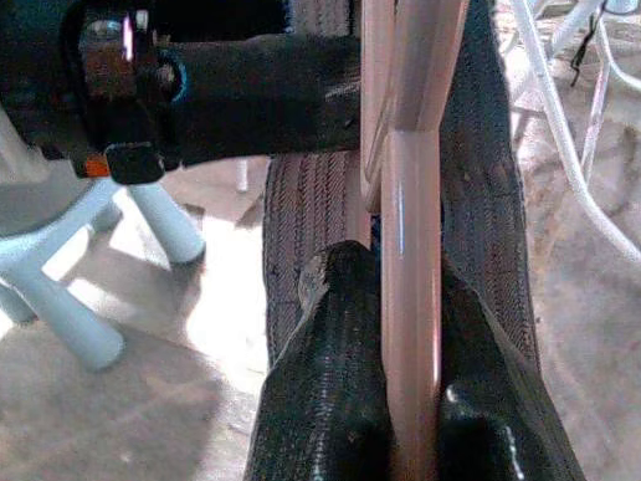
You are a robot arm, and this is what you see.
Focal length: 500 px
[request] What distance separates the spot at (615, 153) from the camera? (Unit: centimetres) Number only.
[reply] 106
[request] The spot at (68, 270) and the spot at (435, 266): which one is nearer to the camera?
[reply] spot at (435, 266)
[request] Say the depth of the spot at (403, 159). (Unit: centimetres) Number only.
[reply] 6
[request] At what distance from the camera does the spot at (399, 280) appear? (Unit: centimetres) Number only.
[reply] 6
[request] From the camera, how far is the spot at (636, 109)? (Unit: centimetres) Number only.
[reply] 113
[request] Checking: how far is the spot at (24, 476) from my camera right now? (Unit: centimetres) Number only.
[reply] 84
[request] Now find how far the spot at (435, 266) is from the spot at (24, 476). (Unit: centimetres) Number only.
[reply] 101
